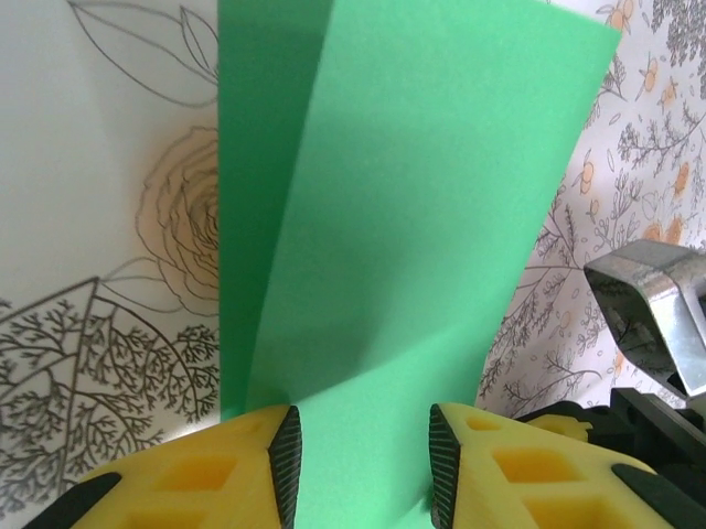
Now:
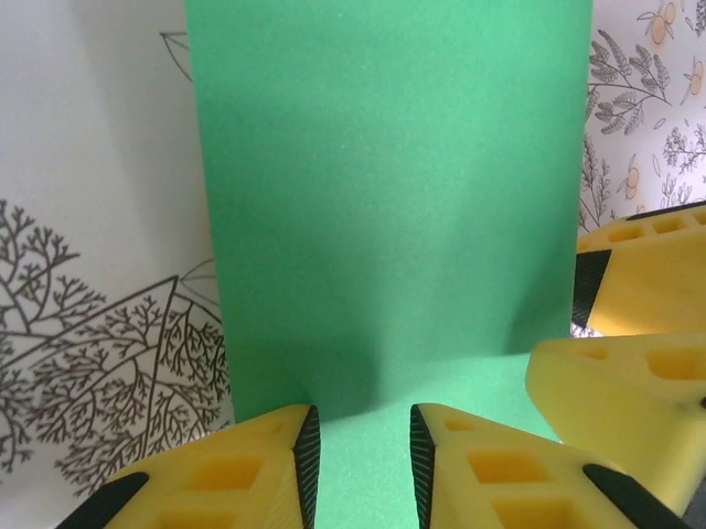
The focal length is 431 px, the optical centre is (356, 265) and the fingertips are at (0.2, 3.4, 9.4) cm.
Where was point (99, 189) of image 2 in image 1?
out of view
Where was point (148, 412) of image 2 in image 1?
[67, 425]
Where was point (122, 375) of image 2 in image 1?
[34, 387]
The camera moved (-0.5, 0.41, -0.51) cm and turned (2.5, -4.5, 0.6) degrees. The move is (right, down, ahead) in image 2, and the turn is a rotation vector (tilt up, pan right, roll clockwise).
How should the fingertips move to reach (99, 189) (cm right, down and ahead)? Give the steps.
In image 1: out of view, so can't triangulate
Depth ≈ 7.7 cm
Right of the camera = (x - centre x) × depth / focal length = (99 - 356) × 7.7 / 431 = -4.6 cm
Down from the camera = (y - centre y) × depth / focal length = (189 - 265) × 7.7 / 431 = -1.4 cm
Offset = (right, down, depth) - fingertips = (-4.6, -1.4, 7.7) - (0.2, 3.4, 9.4) = (-4.8, -4.8, -1.7) cm
Between the fingers? no
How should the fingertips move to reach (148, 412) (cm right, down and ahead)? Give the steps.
In image 1: (67, 425)
Lens distortion: small
Without the rotation = (67, 425) rotated by (-2.5, 4.5, -0.6) degrees = (111, 441)
Disparity in x = 111 - 148 = -37 px
Pixels from centre = 111 - 356 = -245 px
Depth = (focal length × move right - pixels from centre × move ahead) / disparity = (431 × (-0.5) - (-245) × (-0.51)) / (-37) = (-215.5 - 124.95) / (-37) = -340.45 / (-37) = 9.2 cm
Right of the camera = (x - centre x) × depth / focal length = (148 - 356) × 9.2 / 431 = -4.4 cm
Down from the camera = (y - centre y) × depth / focal length = (412 - 265) × 9.2 / 431 = 3.1 cm
Offset = (right, down, depth) - fingertips = (-4.4, 3.1, 9.2) - (0.2, 3.4, 9.4) = (-4.6, -0.3, -0.2) cm
Between the fingers? maybe
